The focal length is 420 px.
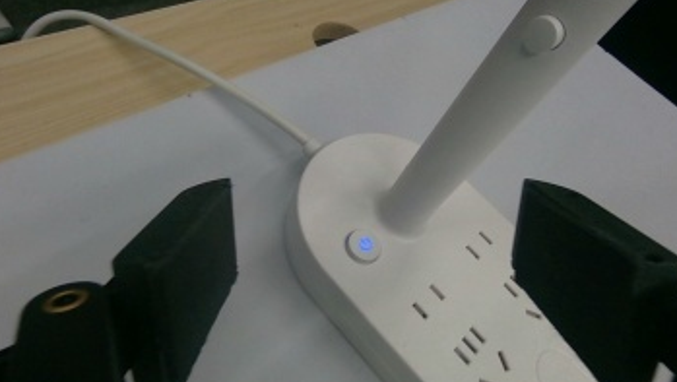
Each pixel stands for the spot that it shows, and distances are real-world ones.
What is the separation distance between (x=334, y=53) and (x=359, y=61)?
0.75 inches

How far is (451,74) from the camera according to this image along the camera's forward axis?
32.7cm

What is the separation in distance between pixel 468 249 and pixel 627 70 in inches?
13.63

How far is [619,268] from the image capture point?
7.1cm

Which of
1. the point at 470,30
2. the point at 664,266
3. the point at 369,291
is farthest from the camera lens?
the point at 470,30

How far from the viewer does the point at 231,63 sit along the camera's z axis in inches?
11.68

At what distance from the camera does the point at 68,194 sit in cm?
19.1

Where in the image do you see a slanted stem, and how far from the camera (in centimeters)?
[480,111], 13.4 centimeters

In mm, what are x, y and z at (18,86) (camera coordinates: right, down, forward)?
(-183, -60, 236)

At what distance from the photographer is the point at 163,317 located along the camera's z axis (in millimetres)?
67

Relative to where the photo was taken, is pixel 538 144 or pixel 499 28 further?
pixel 499 28

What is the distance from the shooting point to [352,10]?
0.374m

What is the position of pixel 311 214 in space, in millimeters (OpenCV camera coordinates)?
(-12, 10, 189)

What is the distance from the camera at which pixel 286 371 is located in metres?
0.179

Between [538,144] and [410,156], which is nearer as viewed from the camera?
[410,156]

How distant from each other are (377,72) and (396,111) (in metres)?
0.037

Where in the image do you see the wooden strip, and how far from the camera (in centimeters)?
[72, 92], 24.5 centimeters

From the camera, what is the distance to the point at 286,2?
35.2 cm

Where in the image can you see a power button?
[363,245]

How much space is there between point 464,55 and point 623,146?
0.497ft
